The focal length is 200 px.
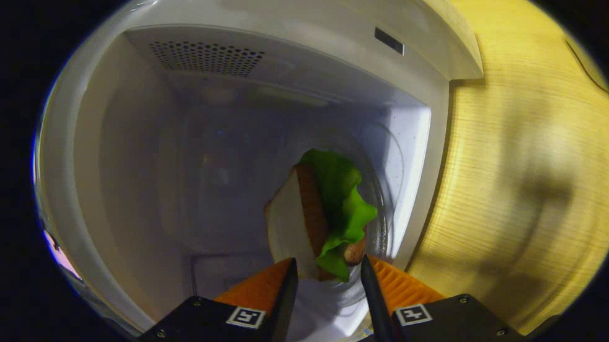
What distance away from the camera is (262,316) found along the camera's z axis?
0.199 feet

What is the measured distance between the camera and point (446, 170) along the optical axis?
0.450 ft

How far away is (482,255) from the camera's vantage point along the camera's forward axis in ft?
0.317

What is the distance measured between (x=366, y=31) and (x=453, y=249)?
19.2 centimetres

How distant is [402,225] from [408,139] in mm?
73

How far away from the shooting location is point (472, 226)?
110mm

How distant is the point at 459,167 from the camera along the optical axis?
0.415 feet

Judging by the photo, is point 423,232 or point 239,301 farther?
point 423,232

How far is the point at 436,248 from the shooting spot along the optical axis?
13.7 cm

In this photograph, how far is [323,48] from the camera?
67 millimetres

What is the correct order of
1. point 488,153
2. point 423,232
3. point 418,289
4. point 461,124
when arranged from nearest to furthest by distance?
point 418,289
point 488,153
point 461,124
point 423,232

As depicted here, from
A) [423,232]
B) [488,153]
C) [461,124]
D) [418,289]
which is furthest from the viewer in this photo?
[423,232]

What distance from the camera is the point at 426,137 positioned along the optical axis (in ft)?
0.367

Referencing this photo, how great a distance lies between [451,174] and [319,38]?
152 millimetres

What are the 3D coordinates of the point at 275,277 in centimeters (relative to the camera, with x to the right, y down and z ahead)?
(-2.0, 7.2, 10.2)

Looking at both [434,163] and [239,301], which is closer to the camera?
[239,301]

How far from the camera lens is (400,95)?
98 mm

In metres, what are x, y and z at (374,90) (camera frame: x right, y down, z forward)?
(0.040, -0.054, 0.101)

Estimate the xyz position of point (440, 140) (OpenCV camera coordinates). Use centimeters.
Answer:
(9.9, -2.6, 11.9)

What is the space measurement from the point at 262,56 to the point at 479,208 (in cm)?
18.6

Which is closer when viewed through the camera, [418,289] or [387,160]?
[418,289]

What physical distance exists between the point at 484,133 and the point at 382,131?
8.8 cm

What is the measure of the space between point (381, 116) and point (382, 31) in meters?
0.077
